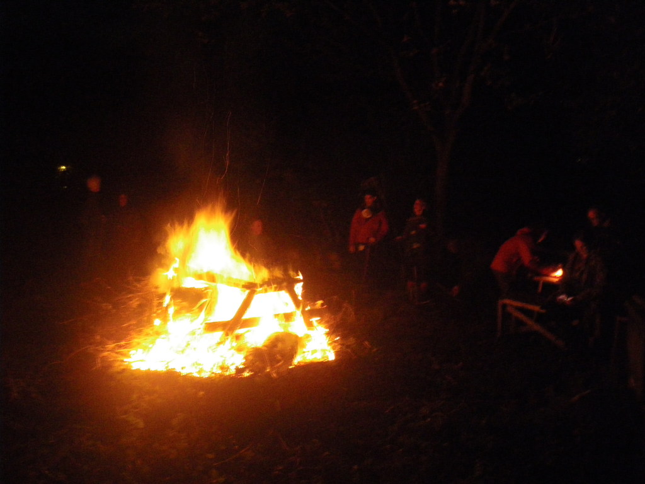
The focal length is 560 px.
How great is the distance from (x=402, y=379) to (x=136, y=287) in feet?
14.3

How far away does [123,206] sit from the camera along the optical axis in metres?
9.63

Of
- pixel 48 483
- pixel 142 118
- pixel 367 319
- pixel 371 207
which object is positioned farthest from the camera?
pixel 142 118

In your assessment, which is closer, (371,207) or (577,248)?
(577,248)

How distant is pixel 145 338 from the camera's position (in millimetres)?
6691

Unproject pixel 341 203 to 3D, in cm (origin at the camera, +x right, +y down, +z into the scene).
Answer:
(42, -85, 1222)

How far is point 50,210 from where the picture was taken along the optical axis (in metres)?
12.4

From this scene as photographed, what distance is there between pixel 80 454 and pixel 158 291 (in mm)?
3456

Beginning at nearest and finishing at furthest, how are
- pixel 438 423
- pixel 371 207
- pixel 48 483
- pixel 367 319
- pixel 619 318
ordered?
pixel 48 483 < pixel 438 423 < pixel 619 318 < pixel 367 319 < pixel 371 207

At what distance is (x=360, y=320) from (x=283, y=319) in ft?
4.40

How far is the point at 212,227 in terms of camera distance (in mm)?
7484

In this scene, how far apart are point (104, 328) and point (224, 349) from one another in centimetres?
187

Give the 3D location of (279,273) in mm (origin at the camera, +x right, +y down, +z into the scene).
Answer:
(-522, 383, 6871)

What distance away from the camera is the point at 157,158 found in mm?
12172

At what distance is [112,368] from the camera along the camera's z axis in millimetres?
6004

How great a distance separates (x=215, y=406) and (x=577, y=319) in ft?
14.0

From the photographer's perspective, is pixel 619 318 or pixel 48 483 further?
pixel 619 318

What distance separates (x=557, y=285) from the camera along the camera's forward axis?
7.28 m

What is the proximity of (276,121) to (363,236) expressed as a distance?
393 cm

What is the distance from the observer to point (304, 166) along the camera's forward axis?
12102mm

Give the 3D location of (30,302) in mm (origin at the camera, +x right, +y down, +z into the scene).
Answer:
(-4380, 912, 8391)

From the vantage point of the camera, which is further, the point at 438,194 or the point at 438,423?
the point at 438,194

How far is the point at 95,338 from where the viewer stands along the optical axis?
676 cm
